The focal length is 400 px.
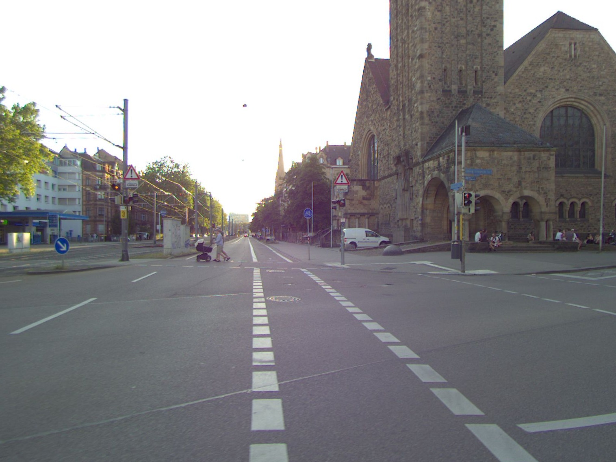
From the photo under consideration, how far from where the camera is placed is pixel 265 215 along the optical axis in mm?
63568

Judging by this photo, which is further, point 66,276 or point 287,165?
point 287,165

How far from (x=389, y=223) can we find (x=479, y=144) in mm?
13251

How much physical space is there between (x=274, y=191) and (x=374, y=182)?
25319mm

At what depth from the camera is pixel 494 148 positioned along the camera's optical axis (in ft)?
91.3

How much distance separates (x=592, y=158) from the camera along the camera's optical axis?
37.6 m

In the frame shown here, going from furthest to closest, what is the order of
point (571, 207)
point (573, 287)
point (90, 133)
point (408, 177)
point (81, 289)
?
point (571, 207) → point (408, 177) → point (90, 133) → point (573, 287) → point (81, 289)

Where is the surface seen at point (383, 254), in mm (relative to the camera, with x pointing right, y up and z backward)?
(4201, -1292, -22724)

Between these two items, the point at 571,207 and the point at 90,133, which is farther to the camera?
the point at 571,207

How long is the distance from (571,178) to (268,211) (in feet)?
130

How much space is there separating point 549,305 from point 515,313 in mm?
1327

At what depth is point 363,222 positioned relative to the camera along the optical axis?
4311 centimetres

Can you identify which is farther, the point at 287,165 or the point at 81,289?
the point at 287,165

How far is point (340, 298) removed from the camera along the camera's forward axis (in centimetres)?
855

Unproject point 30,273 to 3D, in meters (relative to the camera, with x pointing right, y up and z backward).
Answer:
(-8.74, -1.28, -12.07)

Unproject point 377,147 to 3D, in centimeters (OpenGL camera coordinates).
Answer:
(726, 843, -4241)

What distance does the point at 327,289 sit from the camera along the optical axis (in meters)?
9.89

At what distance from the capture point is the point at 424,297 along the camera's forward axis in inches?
349

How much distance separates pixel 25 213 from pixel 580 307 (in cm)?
7799

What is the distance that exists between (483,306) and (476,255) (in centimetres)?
1446

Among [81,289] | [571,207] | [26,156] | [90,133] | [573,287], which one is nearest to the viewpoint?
[81,289]

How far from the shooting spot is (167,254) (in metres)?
21.1

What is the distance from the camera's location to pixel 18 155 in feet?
139
